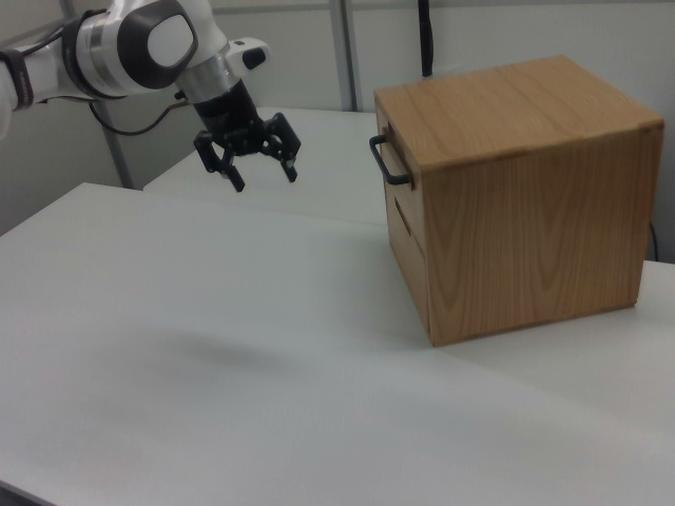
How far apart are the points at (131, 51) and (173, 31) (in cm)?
5.7
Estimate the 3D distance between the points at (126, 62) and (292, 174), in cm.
29.8
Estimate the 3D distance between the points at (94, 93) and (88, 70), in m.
0.04
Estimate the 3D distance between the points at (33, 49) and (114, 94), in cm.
9.8
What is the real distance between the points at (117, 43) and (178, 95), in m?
0.15
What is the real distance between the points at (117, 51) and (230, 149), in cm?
23.8
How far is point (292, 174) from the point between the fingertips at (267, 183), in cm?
5.3
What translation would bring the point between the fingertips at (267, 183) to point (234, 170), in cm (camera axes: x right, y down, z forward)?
-5.0, -2.1, 0.2
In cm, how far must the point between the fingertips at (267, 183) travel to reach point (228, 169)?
6.2
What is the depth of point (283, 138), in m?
0.88
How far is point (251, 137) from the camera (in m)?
0.90
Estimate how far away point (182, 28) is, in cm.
74.1
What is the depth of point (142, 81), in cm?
72.3
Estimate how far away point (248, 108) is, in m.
0.87
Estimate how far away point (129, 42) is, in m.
0.70
